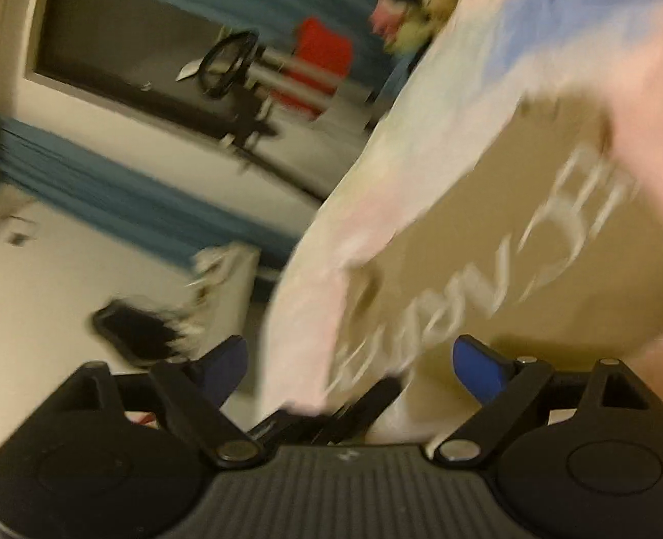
Please tell me the depth of the surface at 266,62 as seen from the camera. I need it in inches. Round it. Number only.
=> 43
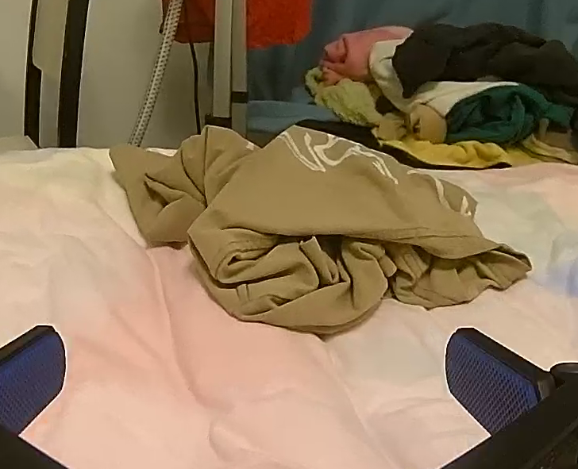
Please tell me the depth of the surface at 30,57 as seen from the camera. I need it in inches. Round it. Number only.
=> 51
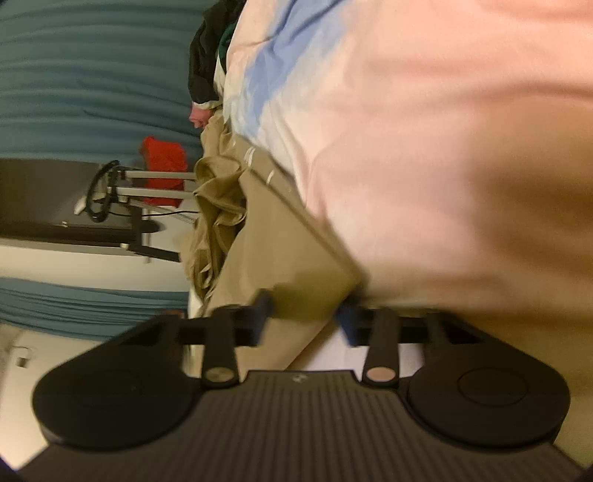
Please tell me the depth of the surface at 209,171 as seen from the camera. I need it in inches. Round it. Number only.
=> 14
